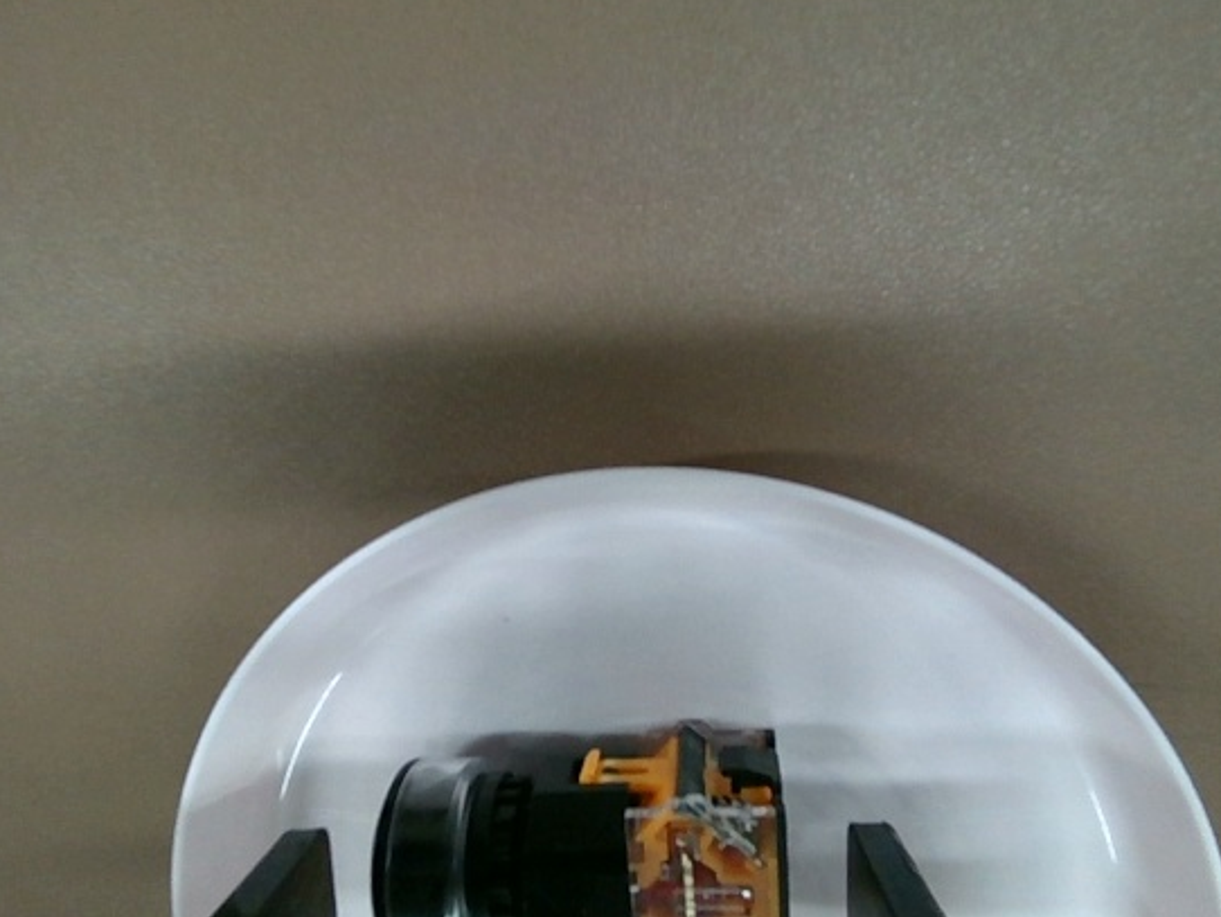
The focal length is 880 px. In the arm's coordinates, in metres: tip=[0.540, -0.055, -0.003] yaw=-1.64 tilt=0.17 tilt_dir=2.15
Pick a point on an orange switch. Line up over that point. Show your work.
Orange switch: at (589, 882)
Going straight down, the gripper lands at: (589, 841)
Offset right in the image ~ 0.004 m
Offset up in the image ~ 0.008 m (measured parallel to the ground, though from here the point appears below the landing spot)
Image right, in the arm's axes = (cos(yaw), sin(yaw)) = (cos(-1.64), sin(-1.64)) = (-0.069, -0.998)
Image up, in the arm's axes = (-sin(yaw), cos(yaw)) = (0.998, -0.069)
Move = offset right * image right + offset up * image up = 0.004 * (-0.069, -0.998) + 0.008 * (0.998, -0.069) = (0.008, -0.005) m
Target = tip + move = (0.540, -0.055) + (0.008, -0.005) = (0.548, -0.060) m
Length of the move = sqrt(0.008**2 + (-0.005)**2) = 0.009 m
Lined up before the move (within 0.02 m)? 0.009 < 0.02, so yes
